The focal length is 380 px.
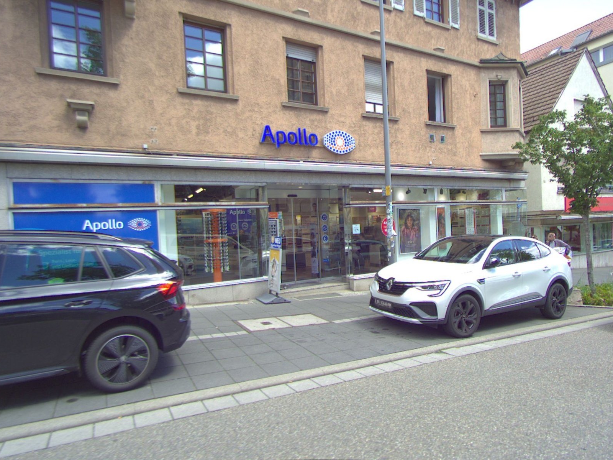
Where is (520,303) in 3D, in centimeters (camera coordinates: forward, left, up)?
(652, -380, -125)

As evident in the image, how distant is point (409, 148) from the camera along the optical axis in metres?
11.4

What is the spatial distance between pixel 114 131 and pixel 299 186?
4.83m

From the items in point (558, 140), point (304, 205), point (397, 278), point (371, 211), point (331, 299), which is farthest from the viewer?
point (371, 211)

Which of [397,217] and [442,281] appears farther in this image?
[397,217]

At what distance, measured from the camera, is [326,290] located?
9.73 m

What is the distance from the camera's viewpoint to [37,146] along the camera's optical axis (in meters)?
6.93

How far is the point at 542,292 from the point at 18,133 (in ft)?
32.9

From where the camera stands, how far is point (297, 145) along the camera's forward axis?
9.63 m

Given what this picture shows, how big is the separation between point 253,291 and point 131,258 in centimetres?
514

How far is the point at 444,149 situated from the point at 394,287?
7604 millimetres

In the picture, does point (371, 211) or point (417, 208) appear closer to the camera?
point (417, 208)

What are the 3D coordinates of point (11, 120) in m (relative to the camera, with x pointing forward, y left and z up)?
(6.93, 5.21, 1.86)

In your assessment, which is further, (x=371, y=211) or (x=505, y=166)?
(x=371, y=211)

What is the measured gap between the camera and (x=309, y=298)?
8822 millimetres

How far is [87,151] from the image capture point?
7282mm

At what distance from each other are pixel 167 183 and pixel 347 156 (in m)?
4.69

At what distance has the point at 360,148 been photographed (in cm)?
1052

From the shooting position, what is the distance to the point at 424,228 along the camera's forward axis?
1215cm

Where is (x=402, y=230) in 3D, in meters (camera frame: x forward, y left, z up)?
(11.98, -3.08, -0.01)

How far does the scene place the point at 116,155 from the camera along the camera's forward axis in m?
7.52

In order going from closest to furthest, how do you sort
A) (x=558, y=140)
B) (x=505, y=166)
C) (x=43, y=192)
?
(x=43, y=192)
(x=558, y=140)
(x=505, y=166)

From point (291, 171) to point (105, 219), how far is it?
4241mm
